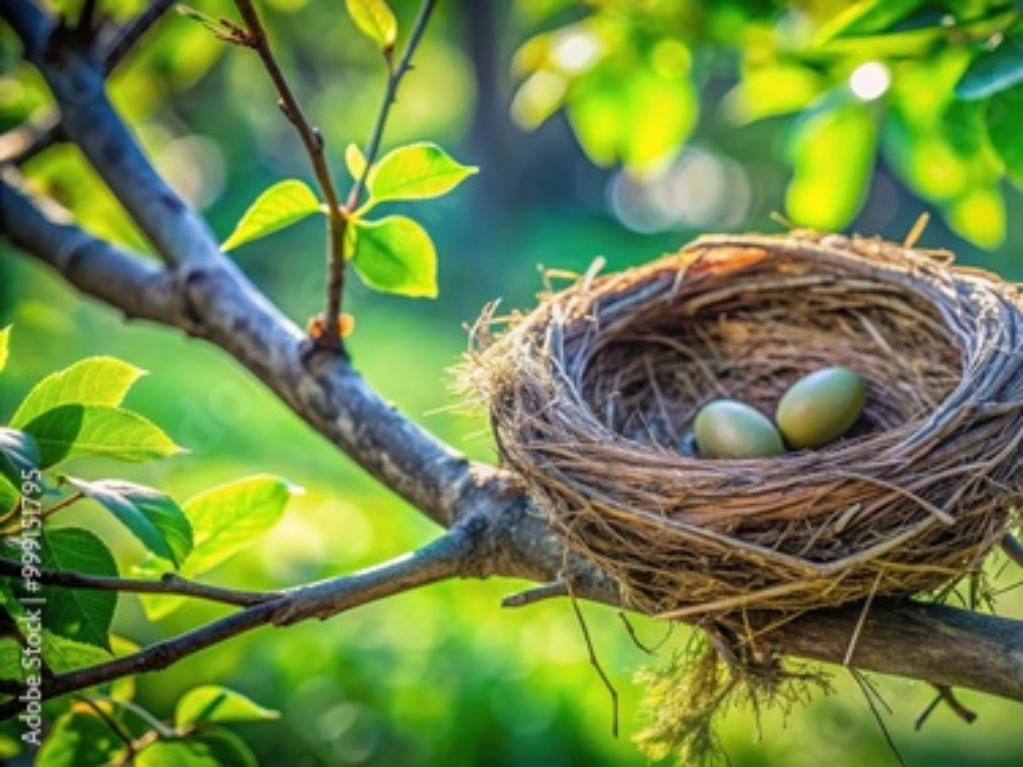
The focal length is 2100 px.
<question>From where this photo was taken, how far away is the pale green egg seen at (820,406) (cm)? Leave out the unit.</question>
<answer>53.3</answer>
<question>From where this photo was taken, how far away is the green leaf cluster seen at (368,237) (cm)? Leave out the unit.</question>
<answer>45.9</answer>
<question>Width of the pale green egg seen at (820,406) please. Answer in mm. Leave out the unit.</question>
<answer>18</answer>
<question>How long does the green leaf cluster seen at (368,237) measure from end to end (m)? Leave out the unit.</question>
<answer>0.052</answer>
